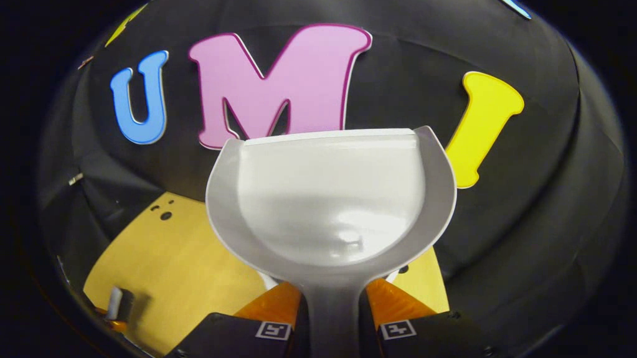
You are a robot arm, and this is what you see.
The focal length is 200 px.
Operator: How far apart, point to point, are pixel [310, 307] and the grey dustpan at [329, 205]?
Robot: Roughly 0.094 meters.
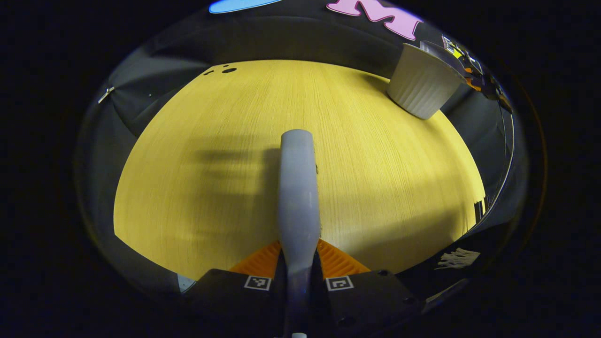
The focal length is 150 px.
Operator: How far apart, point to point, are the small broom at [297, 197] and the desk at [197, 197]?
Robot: Roughly 0.151 meters.
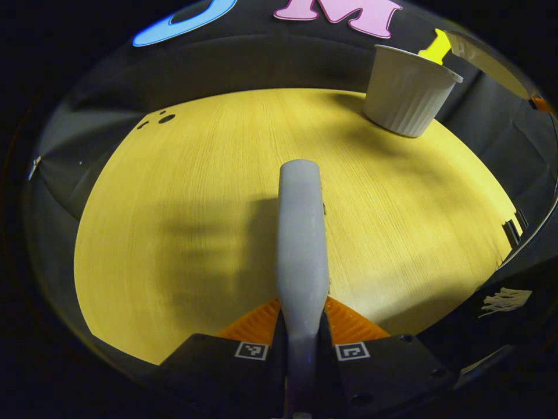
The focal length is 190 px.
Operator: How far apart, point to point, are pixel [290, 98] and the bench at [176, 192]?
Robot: Roughly 0.439 meters.
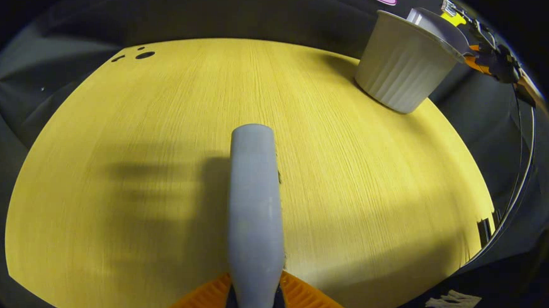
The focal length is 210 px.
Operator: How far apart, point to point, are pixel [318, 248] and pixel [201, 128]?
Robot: Roughly 0.225 meters.
